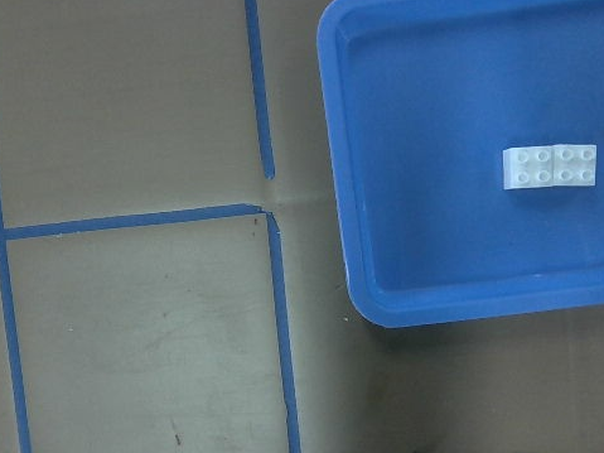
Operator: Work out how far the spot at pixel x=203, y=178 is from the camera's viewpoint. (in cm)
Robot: 49.9 centimeters
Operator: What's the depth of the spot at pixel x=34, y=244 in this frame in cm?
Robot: 50.7 centimeters
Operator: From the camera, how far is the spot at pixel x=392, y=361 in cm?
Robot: 49.5 centimeters
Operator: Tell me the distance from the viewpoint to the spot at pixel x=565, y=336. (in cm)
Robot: 48.8 centimeters
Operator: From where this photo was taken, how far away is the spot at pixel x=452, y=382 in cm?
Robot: 49.3 centimeters
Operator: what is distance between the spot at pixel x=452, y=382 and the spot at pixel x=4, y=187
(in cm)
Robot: 42.3 centimeters
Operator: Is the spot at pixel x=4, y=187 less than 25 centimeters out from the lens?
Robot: no
